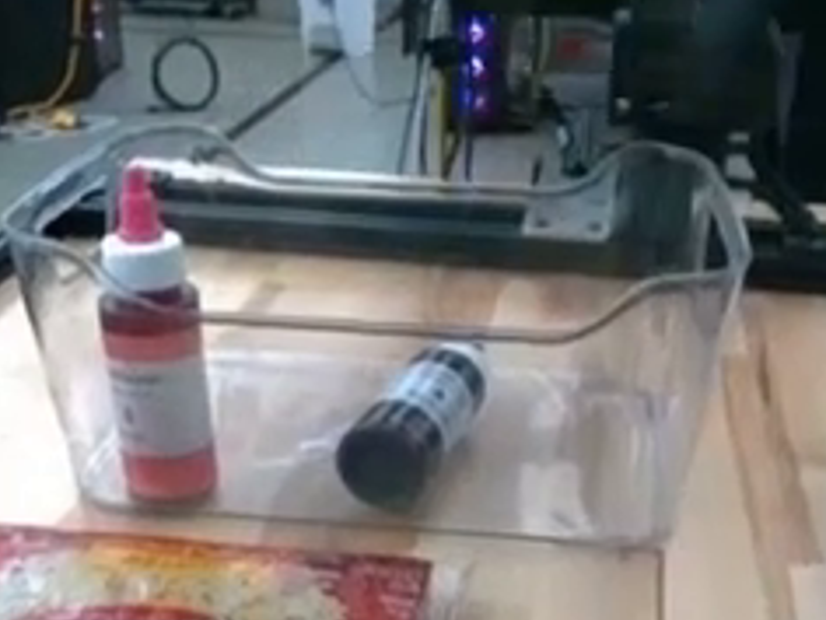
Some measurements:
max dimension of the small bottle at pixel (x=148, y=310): 11.7 cm.
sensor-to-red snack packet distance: 33.0 cm.
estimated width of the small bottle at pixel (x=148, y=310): 3.3 cm.
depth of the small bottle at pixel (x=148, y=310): 37.4 cm.
